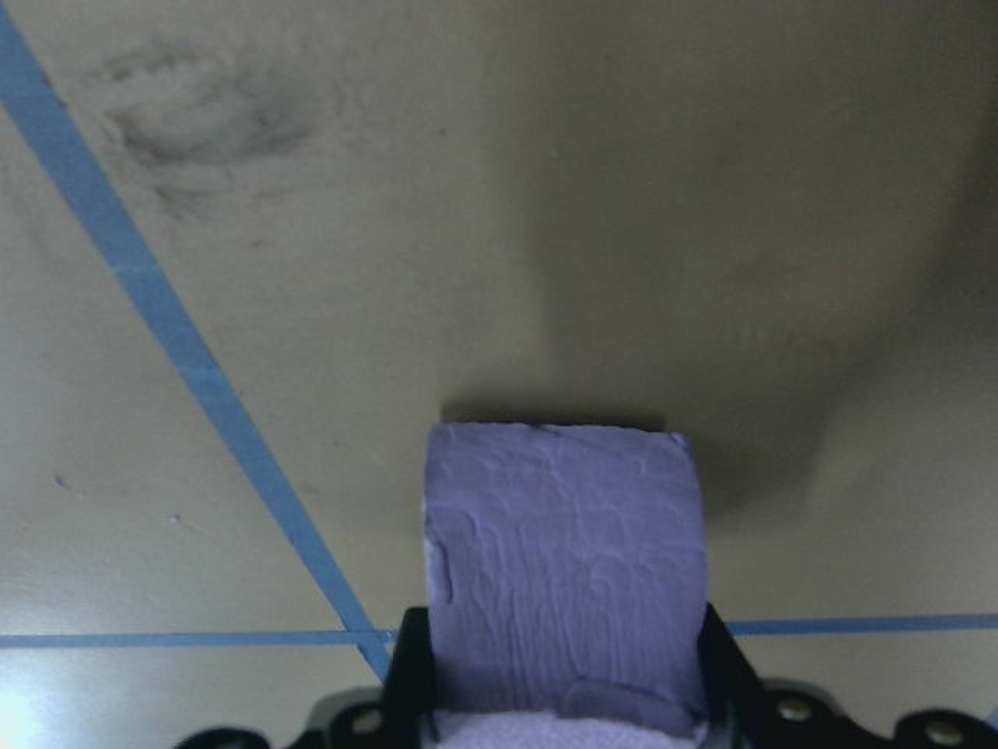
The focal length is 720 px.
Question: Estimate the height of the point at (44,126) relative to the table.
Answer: It's 0.000 metres up.

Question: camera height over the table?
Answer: The camera is at 0.109 metres.

